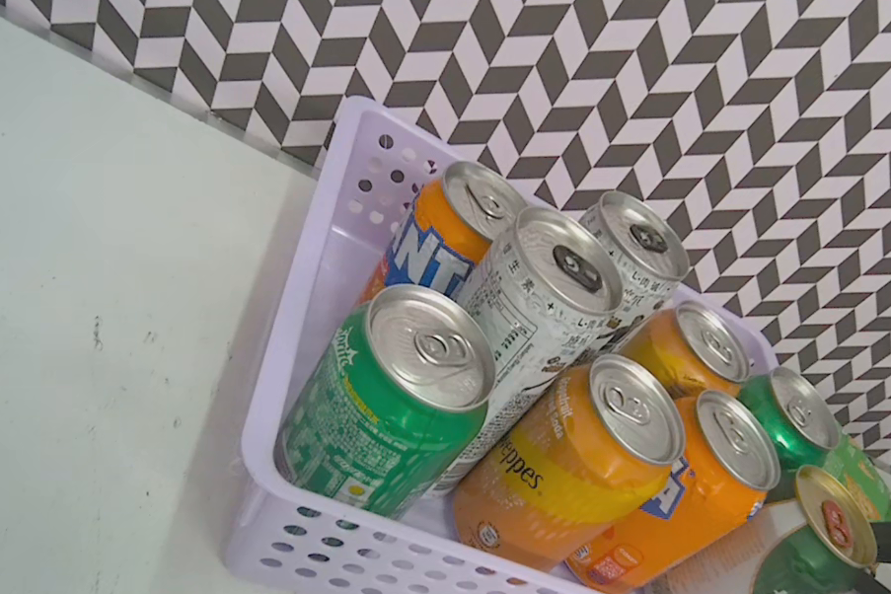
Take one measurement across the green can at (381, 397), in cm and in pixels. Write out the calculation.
Real span ≈ 6.6 cm
Edge pixels: (319, 361), (465, 446)
Span in pixels = √((465 - 319)² + (446 - 361)²) = 169 px
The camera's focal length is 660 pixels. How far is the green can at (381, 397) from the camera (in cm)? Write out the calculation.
Depth = focal length · real span / span in pixels = 660 · 6.6 / 169 = 25.8 cm
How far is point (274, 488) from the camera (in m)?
0.24
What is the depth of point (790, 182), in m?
0.48
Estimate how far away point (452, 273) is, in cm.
33.2
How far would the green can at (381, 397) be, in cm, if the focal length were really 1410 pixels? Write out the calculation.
Depth = focal length · real span / span in pixels = 1410 · 6.6 / 169 = 55.1 cm
